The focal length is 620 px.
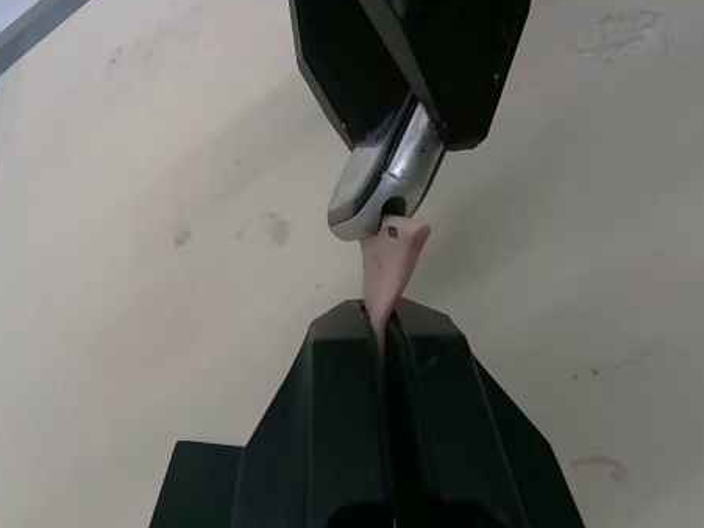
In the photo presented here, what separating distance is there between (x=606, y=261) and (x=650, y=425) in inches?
1.75

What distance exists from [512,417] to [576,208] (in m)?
0.12

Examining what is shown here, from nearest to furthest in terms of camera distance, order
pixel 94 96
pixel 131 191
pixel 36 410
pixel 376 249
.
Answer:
pixel 376 249 → pixel 36 410 → pixel 131 191 → pixel 94 96

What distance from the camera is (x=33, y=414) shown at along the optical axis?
0.25m

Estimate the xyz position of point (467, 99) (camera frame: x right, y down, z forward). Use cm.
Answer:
(1.7, -2.4, 9.1)

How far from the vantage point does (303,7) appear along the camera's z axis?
0.12 metres

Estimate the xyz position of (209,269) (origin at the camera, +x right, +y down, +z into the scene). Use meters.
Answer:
(-0.058, 0.002, 0.246)

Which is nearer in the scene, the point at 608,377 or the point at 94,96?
the point at 608,377

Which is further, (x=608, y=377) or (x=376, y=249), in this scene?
(x=608, y=377)

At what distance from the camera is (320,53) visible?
0.12 m

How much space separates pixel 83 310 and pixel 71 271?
0.03 metres

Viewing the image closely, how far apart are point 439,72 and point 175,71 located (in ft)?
1.04

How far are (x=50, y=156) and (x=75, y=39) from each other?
161mm

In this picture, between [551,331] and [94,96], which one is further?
[94,96]

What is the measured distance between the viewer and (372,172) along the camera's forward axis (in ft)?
0.33

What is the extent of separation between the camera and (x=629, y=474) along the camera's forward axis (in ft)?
0.44

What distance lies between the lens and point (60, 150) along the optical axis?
1.286 feet

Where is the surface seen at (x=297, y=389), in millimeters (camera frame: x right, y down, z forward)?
(-7, 15, 75)

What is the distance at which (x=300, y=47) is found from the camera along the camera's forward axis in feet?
0.40

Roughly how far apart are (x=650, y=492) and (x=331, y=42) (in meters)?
0.11

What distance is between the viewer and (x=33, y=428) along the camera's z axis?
249 millimetres

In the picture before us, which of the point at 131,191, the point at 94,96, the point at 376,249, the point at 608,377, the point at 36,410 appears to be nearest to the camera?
the point at 376,249

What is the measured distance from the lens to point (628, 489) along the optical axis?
0.13 m
